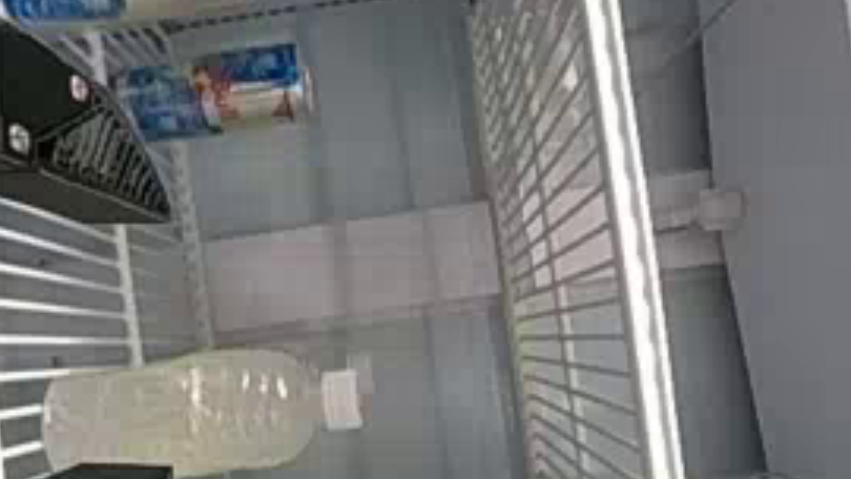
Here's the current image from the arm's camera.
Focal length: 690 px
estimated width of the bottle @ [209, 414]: 58 mm
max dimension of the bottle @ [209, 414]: 152 mm
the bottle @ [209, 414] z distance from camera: 329 mm
